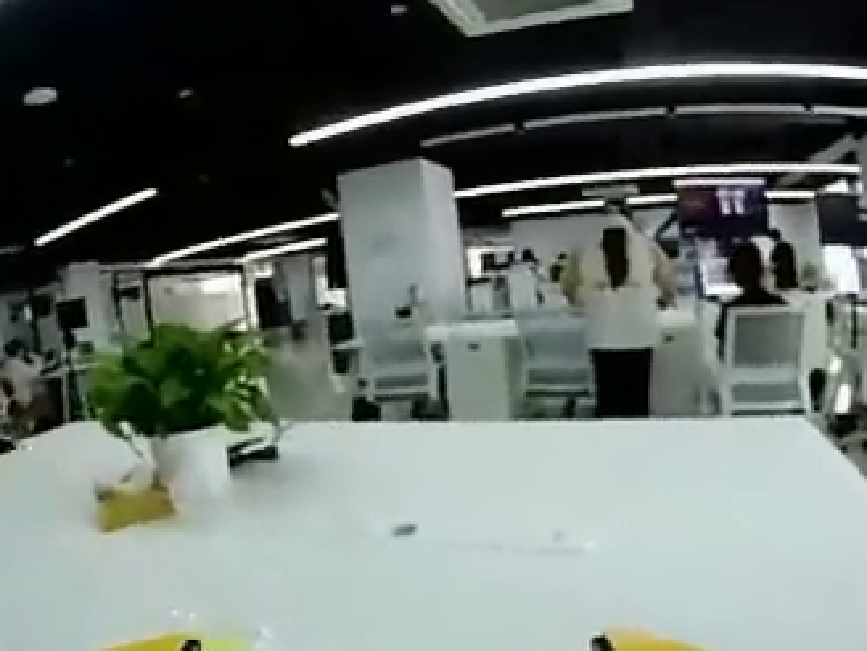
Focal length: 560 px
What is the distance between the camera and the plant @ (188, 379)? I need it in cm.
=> 90.3 cm
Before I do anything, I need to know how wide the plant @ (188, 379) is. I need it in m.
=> 0.182 m
